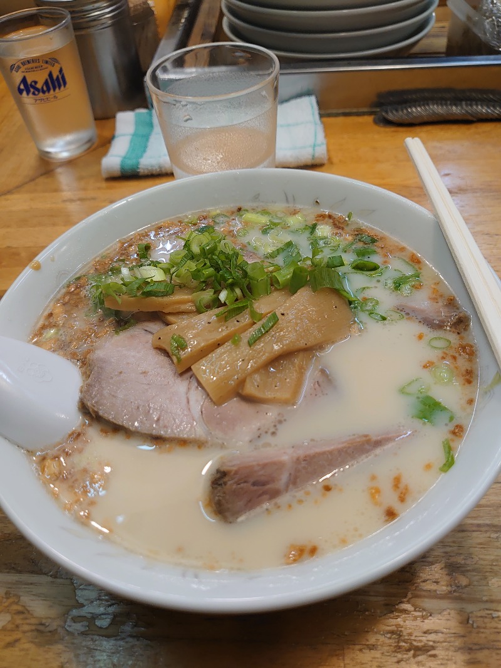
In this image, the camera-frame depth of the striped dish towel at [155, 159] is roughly 429 millimetres.
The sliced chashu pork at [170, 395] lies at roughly 262 millimetres from the camera.
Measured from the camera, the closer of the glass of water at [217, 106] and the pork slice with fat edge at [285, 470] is the pork slice with fat edge.
